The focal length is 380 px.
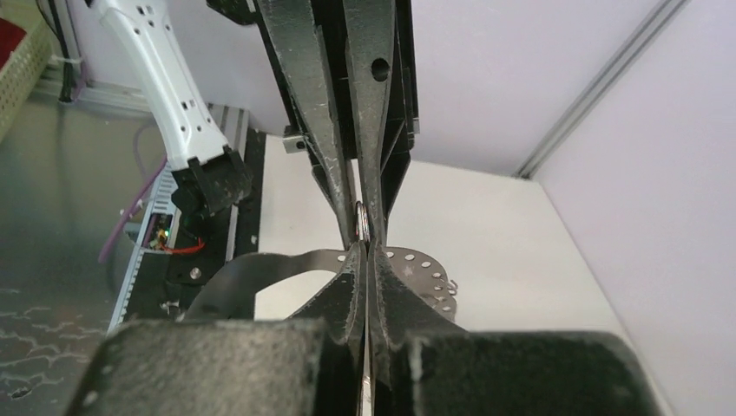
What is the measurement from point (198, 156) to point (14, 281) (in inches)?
10.17

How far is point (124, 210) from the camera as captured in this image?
1.770 feet

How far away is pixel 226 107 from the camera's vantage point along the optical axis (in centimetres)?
76.2

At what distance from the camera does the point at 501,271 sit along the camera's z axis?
723 millimetres

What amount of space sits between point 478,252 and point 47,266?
671 millimetres

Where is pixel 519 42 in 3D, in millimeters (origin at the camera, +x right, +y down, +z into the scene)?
(298, -333, 747)

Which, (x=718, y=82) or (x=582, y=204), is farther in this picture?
(x=582, y=204)

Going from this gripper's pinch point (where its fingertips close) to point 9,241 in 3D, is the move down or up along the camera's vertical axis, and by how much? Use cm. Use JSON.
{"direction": "down", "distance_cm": 2.4}

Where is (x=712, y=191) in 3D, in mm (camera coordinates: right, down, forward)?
(574, -29, 623)

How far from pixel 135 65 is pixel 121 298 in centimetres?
28.0

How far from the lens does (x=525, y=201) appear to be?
908mm

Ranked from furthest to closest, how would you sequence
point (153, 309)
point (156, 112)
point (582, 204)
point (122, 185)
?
point (582, 204) > point (122, 185) > point (153, 309) > point (156, 112)

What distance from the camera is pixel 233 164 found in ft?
1.57

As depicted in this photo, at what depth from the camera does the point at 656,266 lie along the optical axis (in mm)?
692

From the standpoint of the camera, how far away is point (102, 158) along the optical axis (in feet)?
1.92

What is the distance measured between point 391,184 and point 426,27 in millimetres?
609

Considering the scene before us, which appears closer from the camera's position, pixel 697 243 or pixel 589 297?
pixel 697 243

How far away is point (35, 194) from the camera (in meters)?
0.51

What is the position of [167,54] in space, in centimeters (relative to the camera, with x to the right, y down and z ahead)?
(-22.9, -17.4, 41.9)

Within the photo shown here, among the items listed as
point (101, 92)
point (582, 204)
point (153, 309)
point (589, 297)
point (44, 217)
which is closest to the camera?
point (153, 309)

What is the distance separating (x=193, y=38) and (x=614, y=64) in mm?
847

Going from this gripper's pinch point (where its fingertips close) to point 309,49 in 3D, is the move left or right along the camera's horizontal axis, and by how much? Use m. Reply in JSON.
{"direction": "left", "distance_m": 0.024}

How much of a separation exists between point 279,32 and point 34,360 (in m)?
0.46

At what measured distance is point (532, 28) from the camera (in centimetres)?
72.7

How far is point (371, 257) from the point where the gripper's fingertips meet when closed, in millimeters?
26

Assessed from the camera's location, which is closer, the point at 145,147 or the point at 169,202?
the point at 169,202

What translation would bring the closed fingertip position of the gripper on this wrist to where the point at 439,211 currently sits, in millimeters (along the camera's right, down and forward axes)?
(143, -11, 628)
